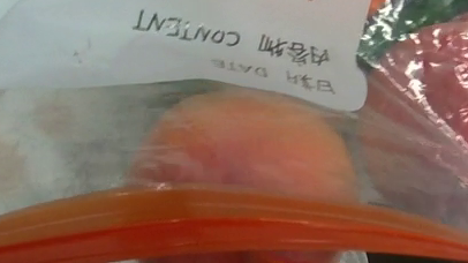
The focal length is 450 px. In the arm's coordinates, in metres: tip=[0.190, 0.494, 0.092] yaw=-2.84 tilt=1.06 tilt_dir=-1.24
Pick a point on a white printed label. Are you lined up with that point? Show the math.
White printed label: pixel (182, 1)
Spot straight below the gripper: (244, 222)
Error right in the picture ≈ -0.009 m
Error up in the picture ≈ 0.046 m
Picture right, in the arm's axes = (cos(yaw), sin(yaw)) = (cos(-2.84), sin(-2.84)) = (-0.955, -0.297)
Picture up, in the arm's axes = (-sin(yaw), cos(yaw)) = (0.297, -0.955)
Move = error right × picture right + error up × picture up = -0.009 × (-0.955, -0.297) + 0.046 × (0.297, -0.955) = (0.022, -0.041) m
New position = tip + move = (0.190, 0.494) + (0.022, -0.041) = (0.212, 0.453) m
Length of the move = √(0.022² + (-0.041)²) = 0.047 m
Lined up (within 0.02 m)? 0.047 ≥ 0.02, so no
